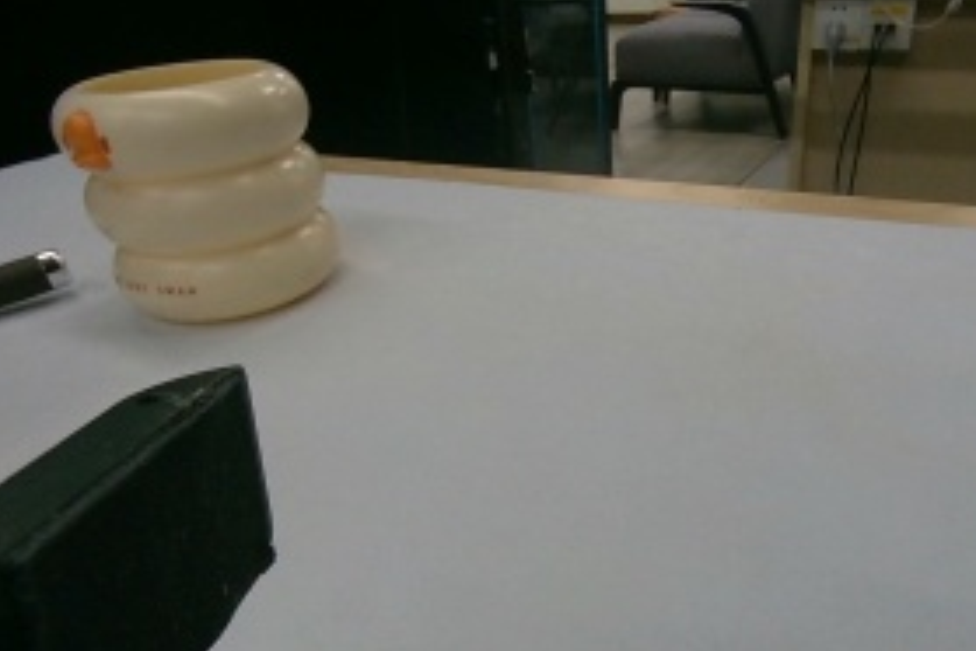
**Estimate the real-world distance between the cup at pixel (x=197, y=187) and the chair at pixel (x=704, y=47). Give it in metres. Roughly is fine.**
3.24

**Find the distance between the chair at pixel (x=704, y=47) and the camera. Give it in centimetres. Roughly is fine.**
316

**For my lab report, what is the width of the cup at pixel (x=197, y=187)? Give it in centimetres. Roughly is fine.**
10

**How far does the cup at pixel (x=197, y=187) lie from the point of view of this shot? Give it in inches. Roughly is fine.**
12

